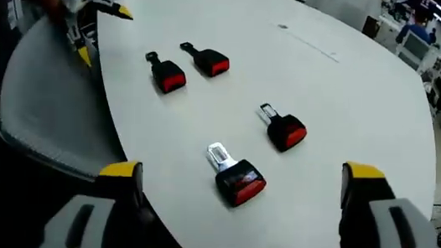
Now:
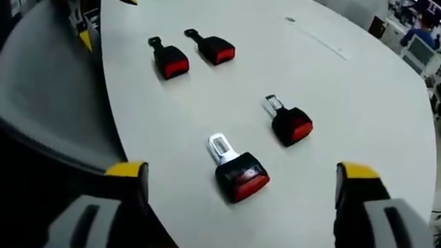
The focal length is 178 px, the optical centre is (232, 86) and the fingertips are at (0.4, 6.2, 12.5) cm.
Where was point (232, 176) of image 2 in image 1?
[231, 182]
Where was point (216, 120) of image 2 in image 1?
[214, 130]
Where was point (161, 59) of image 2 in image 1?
[159, 75]
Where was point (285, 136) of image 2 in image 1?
[280, 143]
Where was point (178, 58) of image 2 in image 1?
[175, 72]
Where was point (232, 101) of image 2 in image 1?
[228, 111]
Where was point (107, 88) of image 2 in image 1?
[108, 102]
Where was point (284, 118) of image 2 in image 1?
[278, 125]
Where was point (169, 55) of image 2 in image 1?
[166, 70]
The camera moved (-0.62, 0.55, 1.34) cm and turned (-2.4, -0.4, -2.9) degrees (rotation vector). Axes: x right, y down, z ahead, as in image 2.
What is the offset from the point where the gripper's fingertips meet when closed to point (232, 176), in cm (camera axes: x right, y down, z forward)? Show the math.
Same point in image 1: (231, 182)
Lens distortion: too large to triangulate
Depth by eye ≈ 17.0 cm
Right of the camera ≈ 0.0 cm
Down from the camera ≈ 9.5 cm
From the fingertips = (right, down, depth) − fingertips = (0.0, 9.5, 17.0) − (0.4, 6.2, 12.5) = (-0.4, 3.3, 4.5) cm
Is that point where the fingertips would close? no
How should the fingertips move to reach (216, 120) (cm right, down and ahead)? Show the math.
Same point in image 1: (214, 130)
Lens distortion: small
Without the rotation = (214, 130) rotated by (2.4, 0.4, 2.9) degrees = (213, 121)
Disparity in x = 213 − 216 = -3 px, too small to triangulate
Depth by eye ≈ 25.3 cm
Right of the camera = (x − centre x) × depth ÷ focal length = (216 − 232) × 25.3 ÷ 178 = -2.3 cm
Down from the camera = (y − centre y) × depth ÷ focal length = (120 − 86) × 25.3 ÷ 178 = 4.8 cm
From the fingertips = (right, down, depth) − fingertips = (-2.3, 4.8, 25.3) − (0.4, 6.2, 12.5) = (-2.7, -1.4, 12.8) cm
Is that point where the fingertips would close? no
